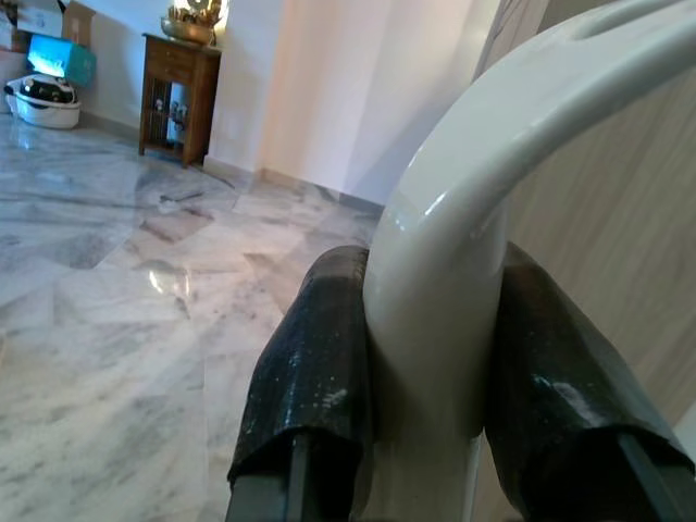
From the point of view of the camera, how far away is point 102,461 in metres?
0.880

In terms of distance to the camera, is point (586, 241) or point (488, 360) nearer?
point (488, 360)

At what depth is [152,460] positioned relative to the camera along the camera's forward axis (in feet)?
2.977

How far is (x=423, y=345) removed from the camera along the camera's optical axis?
0.208 ft

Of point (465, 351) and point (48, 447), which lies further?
point (48, 447)

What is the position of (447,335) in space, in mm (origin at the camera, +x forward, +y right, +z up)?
(63, 14, -12)

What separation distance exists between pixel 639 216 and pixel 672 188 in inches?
2.16

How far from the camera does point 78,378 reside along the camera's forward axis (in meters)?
1.045

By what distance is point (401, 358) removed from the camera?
0.065 m

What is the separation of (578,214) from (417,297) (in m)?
0.709

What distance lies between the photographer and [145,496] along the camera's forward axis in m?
0.842

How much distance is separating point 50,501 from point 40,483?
0.046m

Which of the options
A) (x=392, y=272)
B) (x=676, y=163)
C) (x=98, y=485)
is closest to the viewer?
(x=392, y=272)

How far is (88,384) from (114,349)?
0.448 ft

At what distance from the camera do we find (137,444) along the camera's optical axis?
3.053 ft

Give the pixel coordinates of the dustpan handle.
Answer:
(489, 185)

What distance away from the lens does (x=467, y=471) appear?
0.250 feet

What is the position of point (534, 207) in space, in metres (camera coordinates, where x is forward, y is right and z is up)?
(0.688, 0.291, 0.074)
